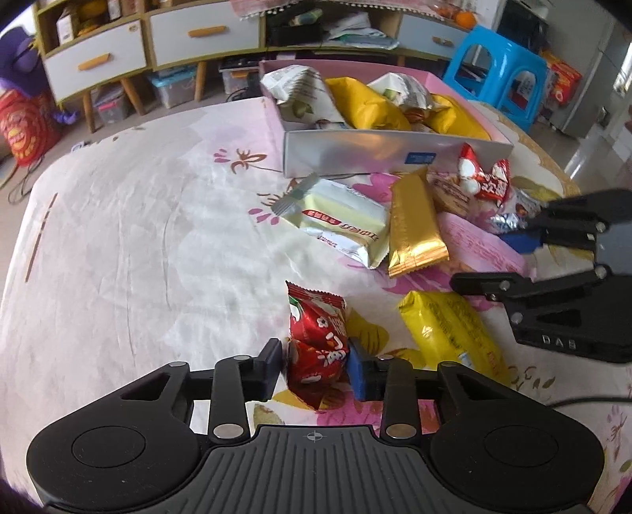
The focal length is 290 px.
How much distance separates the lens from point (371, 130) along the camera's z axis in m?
0.211

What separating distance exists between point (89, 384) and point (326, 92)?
11.63 inches

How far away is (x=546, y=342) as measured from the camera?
0.111 metres

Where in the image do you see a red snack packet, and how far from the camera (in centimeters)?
[318, 344], 13.3 centimeters

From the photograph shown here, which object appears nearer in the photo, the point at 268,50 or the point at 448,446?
the point at 448,446

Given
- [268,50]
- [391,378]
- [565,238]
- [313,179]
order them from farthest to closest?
[268,50] → [313,179] → [565,238] → [391,378]

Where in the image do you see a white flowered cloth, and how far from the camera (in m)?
(138, 237), 0.198 m

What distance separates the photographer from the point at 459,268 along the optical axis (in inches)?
7.41

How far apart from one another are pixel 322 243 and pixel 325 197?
0.117 feet

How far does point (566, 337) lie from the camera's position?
0.099 meters

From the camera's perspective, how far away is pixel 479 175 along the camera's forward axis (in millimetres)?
234

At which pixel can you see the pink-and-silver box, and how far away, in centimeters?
(379, 152), 23.2 centimeters

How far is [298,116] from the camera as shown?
0.245 meters

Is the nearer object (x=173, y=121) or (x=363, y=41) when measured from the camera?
(x=173, y=121)

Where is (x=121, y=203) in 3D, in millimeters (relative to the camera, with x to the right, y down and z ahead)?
(-173, -62, 214)

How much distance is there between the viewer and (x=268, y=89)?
0.789 ft

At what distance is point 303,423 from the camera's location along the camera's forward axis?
0.480 ft

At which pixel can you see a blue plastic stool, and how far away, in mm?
(497,67), 731 mm

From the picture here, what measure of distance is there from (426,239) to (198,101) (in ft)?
3.574

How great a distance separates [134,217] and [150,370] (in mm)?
129

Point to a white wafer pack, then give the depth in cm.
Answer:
(339,219), 20.6 cm

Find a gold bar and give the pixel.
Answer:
[414, 229]

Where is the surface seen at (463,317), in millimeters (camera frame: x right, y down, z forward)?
(88, 26, 160)
